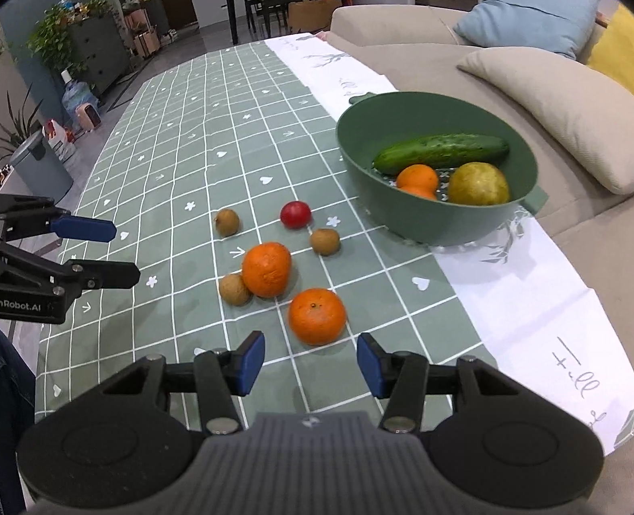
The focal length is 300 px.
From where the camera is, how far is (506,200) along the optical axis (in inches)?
9.25

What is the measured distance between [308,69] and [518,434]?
27.32 inches

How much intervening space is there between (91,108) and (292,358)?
8.067ft

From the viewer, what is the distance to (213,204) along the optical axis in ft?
1.109

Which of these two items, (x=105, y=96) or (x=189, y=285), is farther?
(x=105, y=96)

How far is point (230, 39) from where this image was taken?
8.807ft

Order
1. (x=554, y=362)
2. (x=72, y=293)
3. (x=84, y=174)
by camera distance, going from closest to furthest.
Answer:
(x=72, y=293), (x=554, y=362), (x=84, y=174)

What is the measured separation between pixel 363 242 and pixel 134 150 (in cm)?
46.4

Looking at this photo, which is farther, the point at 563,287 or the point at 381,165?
the point at 381,165

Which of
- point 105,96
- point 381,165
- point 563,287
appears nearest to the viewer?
point 563,287

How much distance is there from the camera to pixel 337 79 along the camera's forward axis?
51.8cm

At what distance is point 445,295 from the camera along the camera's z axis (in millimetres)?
242

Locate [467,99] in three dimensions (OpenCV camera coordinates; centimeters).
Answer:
(26.9, -28.5, 43.9)

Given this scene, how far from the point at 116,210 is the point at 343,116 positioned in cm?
33.6

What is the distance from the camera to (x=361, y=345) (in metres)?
0.128

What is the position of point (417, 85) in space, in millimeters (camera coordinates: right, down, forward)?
(192, -329, 486)

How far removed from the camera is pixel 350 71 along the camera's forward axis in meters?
0.544

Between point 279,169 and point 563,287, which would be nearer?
point 563,287

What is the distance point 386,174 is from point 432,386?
10.90 inches

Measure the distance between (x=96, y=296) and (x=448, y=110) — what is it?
18.11 inches

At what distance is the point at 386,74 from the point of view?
1.734 ft

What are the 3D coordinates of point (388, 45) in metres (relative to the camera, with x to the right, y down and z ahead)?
(0.202, -0.592, 0.672)

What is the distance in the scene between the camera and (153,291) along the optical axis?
274 millimetres
